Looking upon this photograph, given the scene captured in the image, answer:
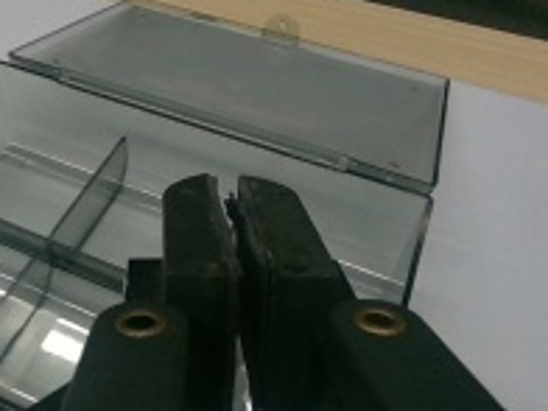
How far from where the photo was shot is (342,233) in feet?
0.835

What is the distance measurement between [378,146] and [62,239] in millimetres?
143

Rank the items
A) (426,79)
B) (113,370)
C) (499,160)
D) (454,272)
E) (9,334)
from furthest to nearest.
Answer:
(426,79), (499,160), (454,272), (9,334), (113,370)

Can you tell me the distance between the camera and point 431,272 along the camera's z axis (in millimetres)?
259

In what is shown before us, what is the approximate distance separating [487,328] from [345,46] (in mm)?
206

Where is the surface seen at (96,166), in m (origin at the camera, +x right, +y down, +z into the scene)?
(-0.079, -0.017, 0.262)

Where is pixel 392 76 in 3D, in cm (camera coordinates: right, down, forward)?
(6.0, -6.7, 32.7)

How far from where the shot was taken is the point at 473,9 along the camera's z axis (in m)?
1.619

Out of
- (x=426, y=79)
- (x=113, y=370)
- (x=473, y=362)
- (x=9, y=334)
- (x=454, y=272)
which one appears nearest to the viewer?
(x=113, y=370)

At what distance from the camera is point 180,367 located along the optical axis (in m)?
0.064

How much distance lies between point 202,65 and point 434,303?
158 mm

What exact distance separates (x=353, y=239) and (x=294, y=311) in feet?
0.583

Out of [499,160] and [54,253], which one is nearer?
[54,253]

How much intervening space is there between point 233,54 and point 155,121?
0.312 feet

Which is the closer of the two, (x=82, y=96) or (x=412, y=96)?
(x=82, y=96)

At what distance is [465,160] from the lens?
0.998 ft

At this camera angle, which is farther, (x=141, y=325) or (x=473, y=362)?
(x=473, y=362)

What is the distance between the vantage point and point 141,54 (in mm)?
299

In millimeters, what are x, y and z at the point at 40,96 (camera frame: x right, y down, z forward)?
(-101, -47, 250)

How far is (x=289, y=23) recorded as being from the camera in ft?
1.116

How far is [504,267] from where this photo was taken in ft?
0.871

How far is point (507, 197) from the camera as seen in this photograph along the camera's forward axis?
292 millimetres

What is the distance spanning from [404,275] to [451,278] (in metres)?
0.054
